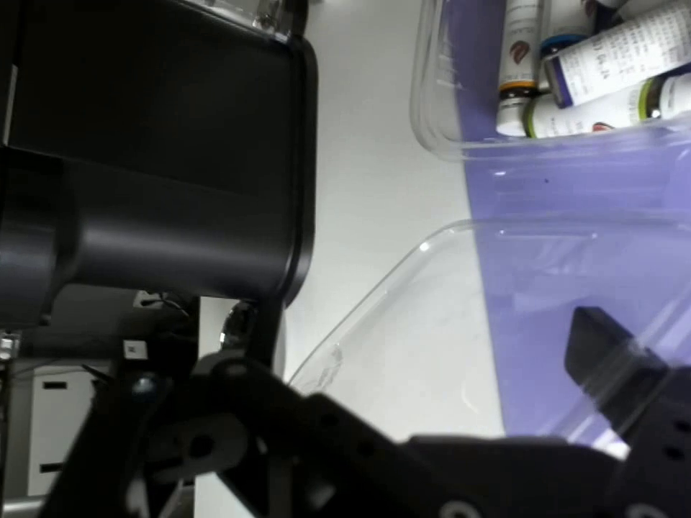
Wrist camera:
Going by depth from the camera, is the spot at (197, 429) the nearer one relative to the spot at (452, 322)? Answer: yes
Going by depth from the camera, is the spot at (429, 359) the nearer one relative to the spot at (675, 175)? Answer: no
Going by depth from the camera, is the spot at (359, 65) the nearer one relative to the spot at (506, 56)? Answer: no
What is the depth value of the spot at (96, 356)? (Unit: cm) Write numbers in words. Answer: two hundred seventeen centimetres
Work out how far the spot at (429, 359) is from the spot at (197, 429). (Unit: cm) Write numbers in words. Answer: twenty-five centimetres
